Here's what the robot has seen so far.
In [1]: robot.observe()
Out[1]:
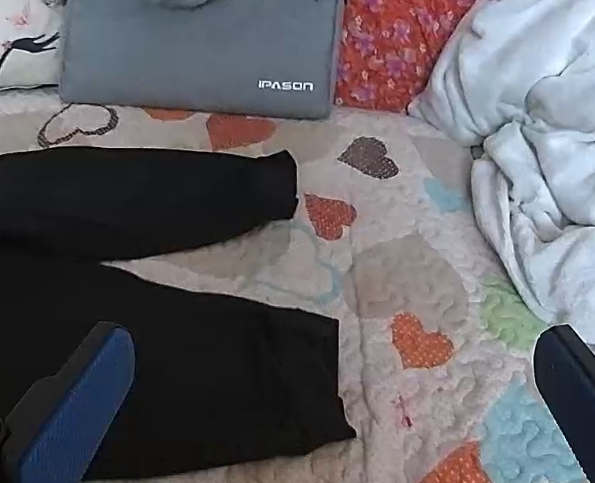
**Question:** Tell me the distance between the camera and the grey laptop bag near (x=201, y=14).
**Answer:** 58.2 cm.

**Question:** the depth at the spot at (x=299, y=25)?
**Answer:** 59.8 cm.

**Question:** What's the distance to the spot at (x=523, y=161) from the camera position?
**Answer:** 48.1 cm.

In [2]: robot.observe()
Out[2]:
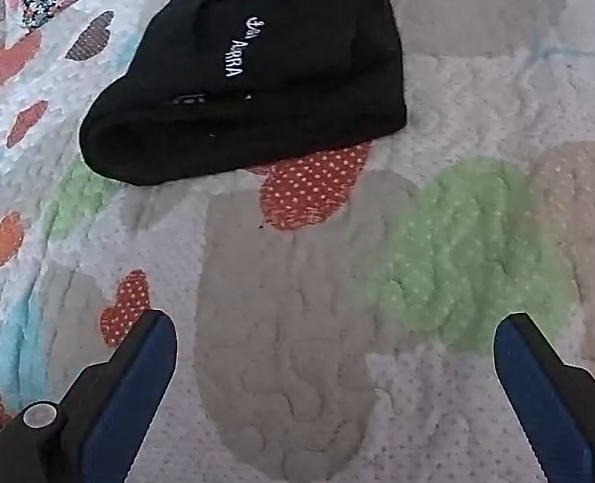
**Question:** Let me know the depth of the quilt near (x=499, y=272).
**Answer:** 18.2 cm.

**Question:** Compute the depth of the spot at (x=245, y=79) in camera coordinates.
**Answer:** 23.7 cm.

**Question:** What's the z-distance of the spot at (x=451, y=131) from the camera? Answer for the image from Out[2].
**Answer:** 23.2 cm.

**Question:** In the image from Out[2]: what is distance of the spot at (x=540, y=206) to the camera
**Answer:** 18.7 cm.

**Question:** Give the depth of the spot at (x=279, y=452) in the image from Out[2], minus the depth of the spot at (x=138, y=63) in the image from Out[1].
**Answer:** -39.9 cm.

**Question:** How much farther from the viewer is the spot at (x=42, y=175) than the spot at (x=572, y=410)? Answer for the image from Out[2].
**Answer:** 30.7 cm.

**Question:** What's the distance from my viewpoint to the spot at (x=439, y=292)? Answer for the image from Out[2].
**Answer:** 19.1 cm.

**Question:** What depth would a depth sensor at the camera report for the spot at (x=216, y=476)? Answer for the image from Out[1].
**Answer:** 26.7 cm.

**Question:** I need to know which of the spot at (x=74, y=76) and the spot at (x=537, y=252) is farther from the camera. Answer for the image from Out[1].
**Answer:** The spot at (x=74, y=76).

